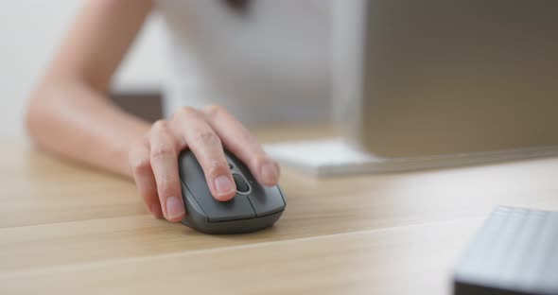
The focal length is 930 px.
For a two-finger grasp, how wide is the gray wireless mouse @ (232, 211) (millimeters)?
52

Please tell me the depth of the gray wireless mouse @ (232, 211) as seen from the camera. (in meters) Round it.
0.64

